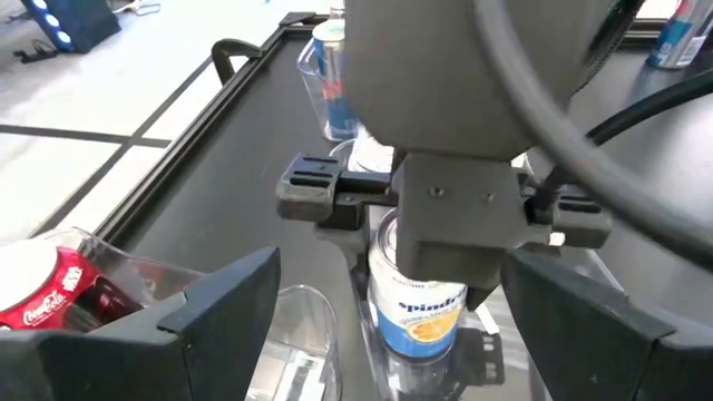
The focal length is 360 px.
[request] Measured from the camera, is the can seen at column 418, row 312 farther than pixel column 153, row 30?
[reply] No
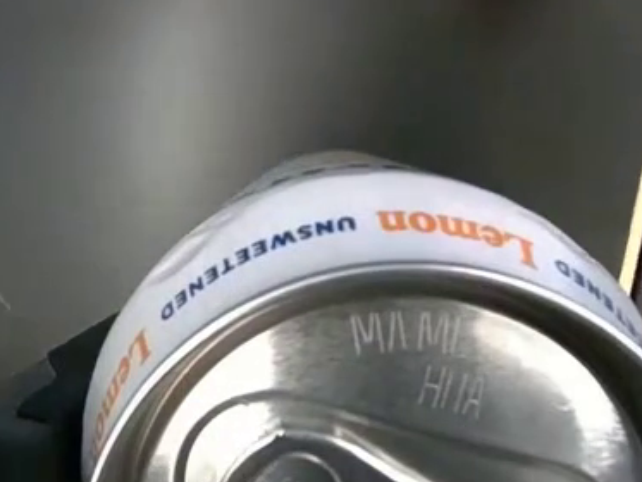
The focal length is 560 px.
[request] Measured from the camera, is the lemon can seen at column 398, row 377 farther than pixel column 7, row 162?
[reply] No
